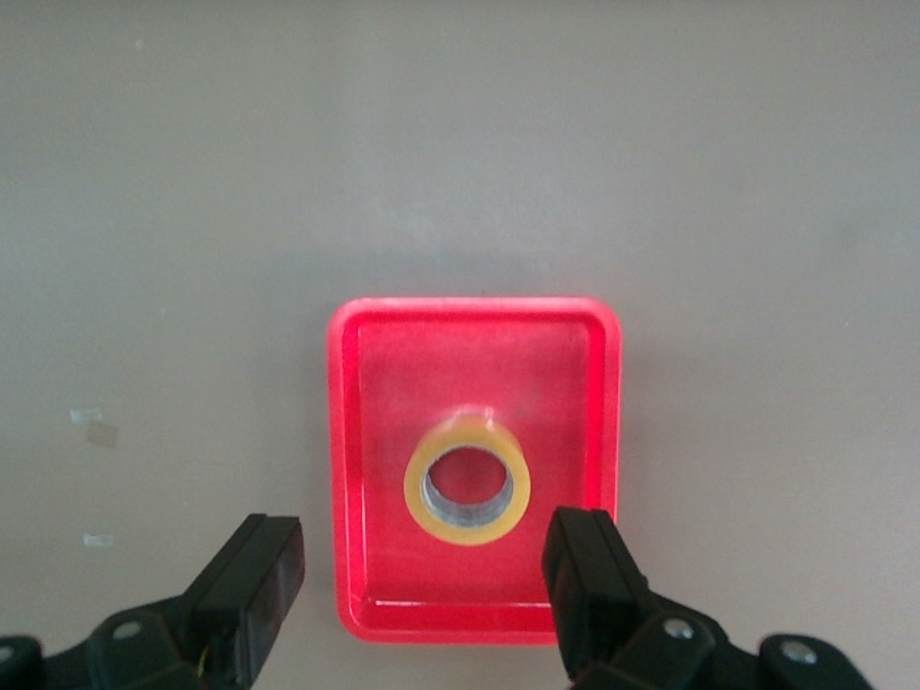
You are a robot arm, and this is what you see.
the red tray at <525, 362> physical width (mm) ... 264
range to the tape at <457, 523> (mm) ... 510
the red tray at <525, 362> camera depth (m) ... 0.531
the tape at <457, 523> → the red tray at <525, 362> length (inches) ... 6.4
